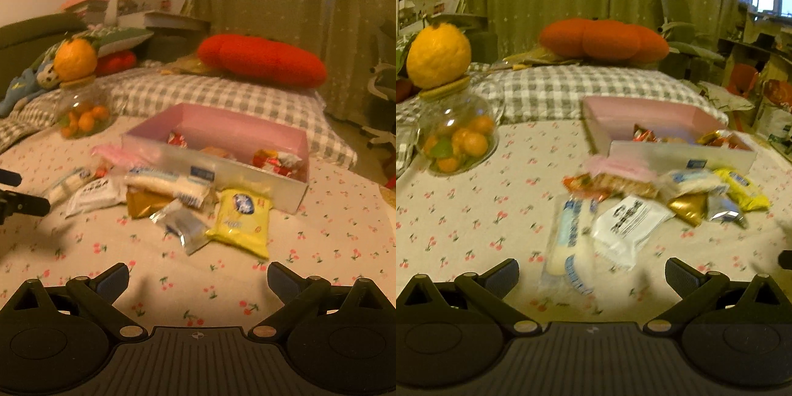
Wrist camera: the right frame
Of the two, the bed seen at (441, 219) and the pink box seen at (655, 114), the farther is the pink box.
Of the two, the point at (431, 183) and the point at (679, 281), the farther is the point at (431, 183).
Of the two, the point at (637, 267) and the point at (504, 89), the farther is the point at (504, 89).
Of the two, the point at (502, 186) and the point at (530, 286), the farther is the point at (502, 186).
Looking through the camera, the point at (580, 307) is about 6.4 inches away.
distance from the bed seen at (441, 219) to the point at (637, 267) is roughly 8.6 inches
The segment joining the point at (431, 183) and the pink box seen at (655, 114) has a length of 16.6 inches.
